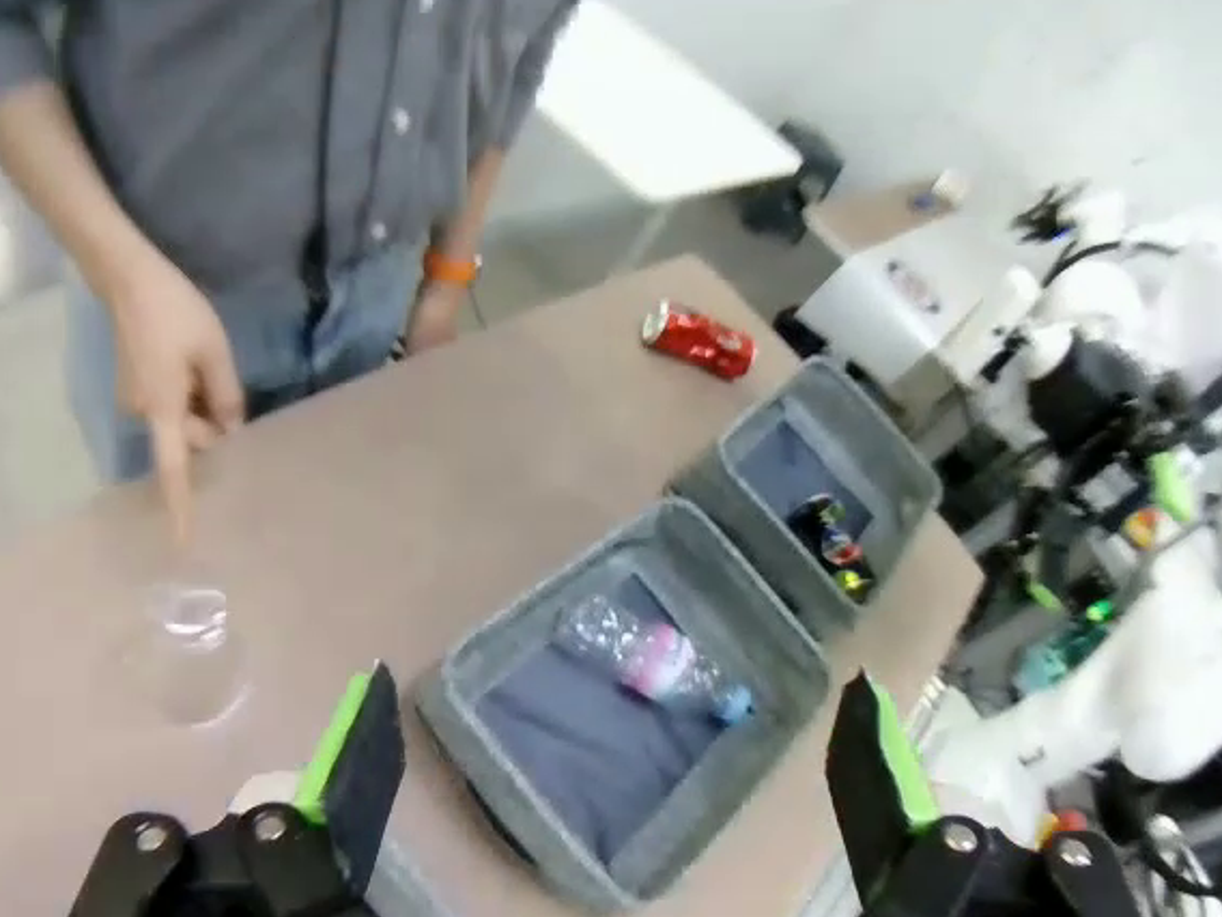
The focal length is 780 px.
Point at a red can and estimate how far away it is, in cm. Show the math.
Pixel: (678, 330)
Opposite edges: (646, 317), (751, 361)
Size in the image = sqrt((751 - 646)^2 + (361 - 317)^2) = 114 px
True size ≈ 13.3 cm
Distance = focal length * true size / size in the image = 780 * 13.3 / 114 = 91.0 cm
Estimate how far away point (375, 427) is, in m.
0.662
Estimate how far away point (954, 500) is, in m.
2.049
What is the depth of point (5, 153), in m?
0.384
